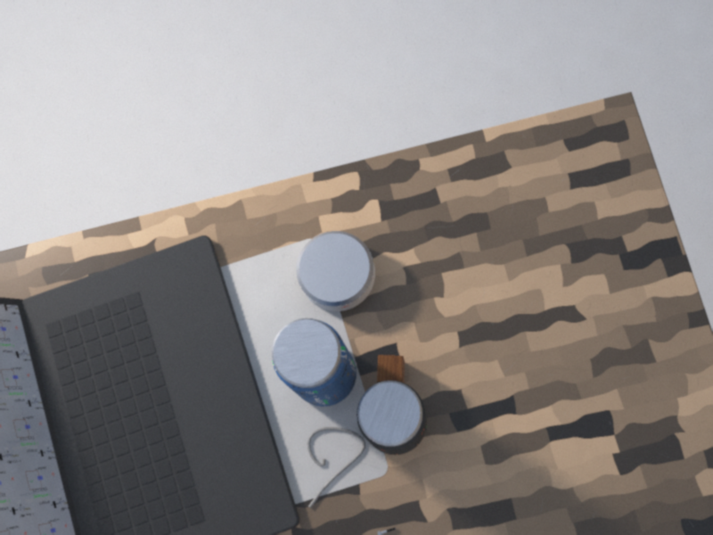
Could a parallel gripper set to 5 cm close around the can?
no
How far is the block near (390,368) located from the can near (335,270)? Tell me briefly.
Just about 12.4 cm.
